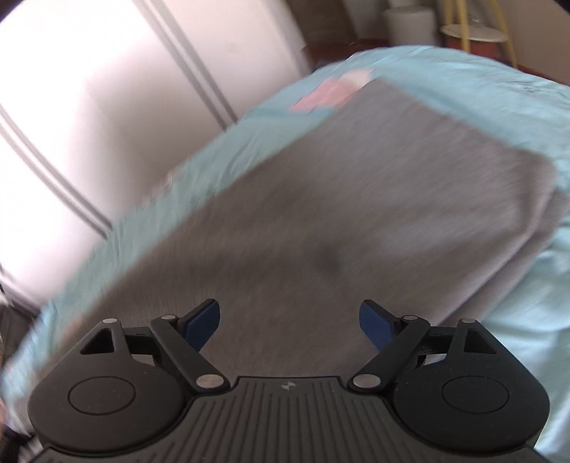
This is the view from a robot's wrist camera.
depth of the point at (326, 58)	1929 mm
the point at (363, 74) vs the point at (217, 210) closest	the point at (217, 210)
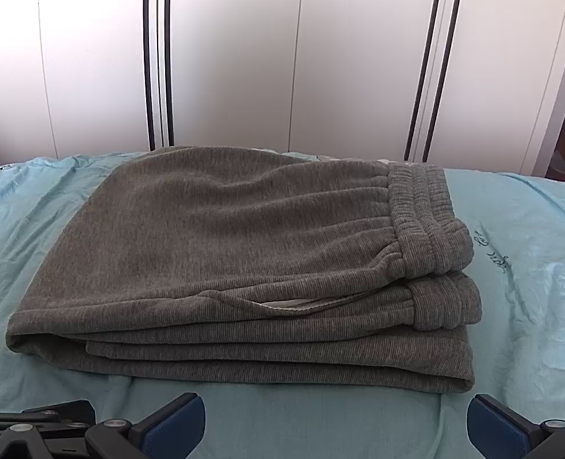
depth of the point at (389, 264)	262 mm
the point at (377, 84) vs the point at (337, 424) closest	the point at (337, 424)
